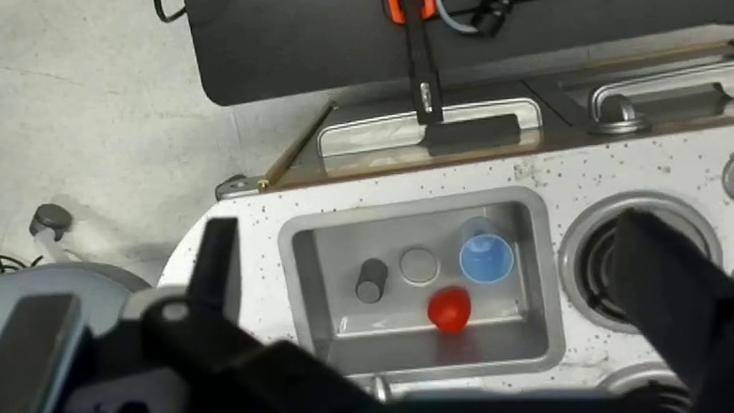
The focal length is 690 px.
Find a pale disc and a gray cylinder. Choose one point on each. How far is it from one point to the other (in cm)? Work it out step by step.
Pale disc: pixel (419, 265), depth ≈ 74.0 cm
Gray cylinder: pixel (372, 280), depth ≈ 70.2 cm
Difference in the image plane ≈ 5.5 cm
Depth difference = 74.0 − 70.2 = 3.8 cm
Distance = √(difference in the image plane² + depth difference²) = √(5.5² + 3.8²) = 6.7 cm
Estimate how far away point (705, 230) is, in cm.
59.1
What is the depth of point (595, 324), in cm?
62.6
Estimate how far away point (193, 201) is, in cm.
132.4
